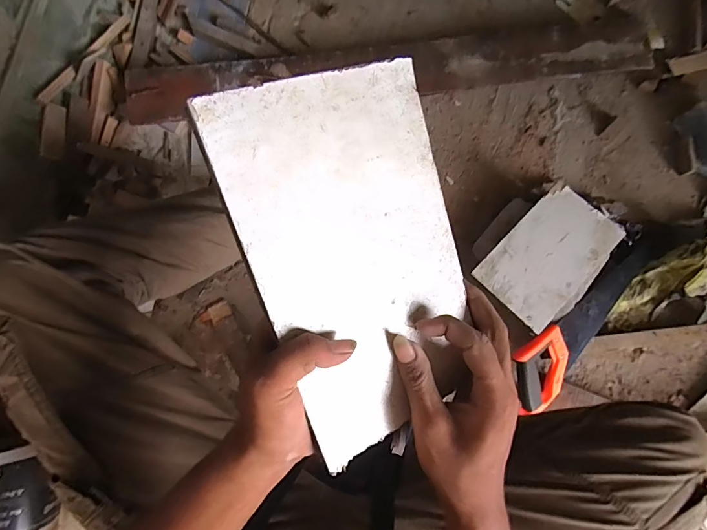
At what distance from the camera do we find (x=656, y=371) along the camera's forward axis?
731 millimetres

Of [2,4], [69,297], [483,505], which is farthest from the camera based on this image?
[2,4]

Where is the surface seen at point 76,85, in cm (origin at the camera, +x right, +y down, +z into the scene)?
(-53.1, -34.3, 74.9)

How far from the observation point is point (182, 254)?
50.8cm

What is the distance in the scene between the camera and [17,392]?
1.211 feet

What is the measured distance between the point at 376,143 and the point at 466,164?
0.599 metres

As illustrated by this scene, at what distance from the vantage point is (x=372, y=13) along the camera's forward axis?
863 mm

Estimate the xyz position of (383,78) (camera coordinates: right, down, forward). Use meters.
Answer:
(0.019, -0.123, 0.257)

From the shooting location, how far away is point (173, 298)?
743 mm

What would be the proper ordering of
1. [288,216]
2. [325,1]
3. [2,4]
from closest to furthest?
[288,216], [2,4], [325,1]

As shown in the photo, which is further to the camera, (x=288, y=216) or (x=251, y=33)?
(x=251, y=33)

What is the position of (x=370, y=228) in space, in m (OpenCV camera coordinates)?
(0.012, -0.025, 0.264)

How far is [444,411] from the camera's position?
26.6 cm

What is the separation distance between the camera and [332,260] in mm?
253

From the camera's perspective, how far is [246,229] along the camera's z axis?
0.225 m

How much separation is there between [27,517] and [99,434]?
39.7cm

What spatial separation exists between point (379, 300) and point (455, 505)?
0.477 feet

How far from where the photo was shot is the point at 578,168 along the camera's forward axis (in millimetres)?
804

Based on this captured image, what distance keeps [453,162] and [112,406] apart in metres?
0.704

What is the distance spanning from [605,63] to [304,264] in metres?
0.909

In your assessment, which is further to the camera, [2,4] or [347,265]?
[2,4]

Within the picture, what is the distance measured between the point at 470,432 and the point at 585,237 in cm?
56.8
